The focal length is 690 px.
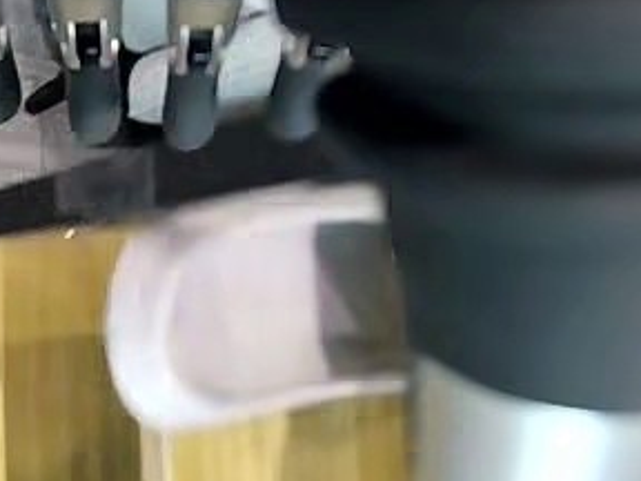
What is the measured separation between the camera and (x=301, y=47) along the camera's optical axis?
0.118m

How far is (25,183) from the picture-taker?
0.284m

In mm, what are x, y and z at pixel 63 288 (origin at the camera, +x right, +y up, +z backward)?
(-167, -32, -435)

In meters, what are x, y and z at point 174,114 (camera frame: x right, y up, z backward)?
(-0.035, 0.030, -0.165)

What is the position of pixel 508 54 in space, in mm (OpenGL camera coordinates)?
(10, 10, -41)

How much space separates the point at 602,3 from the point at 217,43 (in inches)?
4.50

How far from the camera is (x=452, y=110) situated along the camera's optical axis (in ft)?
0.149

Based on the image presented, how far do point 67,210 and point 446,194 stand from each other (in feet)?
0.799

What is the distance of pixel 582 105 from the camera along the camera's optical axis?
0.041m

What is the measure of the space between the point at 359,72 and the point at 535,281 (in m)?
0.020

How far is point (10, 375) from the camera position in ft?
1.327

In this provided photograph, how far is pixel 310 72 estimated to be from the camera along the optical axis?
127 mm

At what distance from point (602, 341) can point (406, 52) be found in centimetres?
2.2

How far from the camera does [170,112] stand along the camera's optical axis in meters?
0.164

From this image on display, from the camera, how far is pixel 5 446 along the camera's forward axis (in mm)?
399

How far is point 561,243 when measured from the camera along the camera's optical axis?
4.4cm
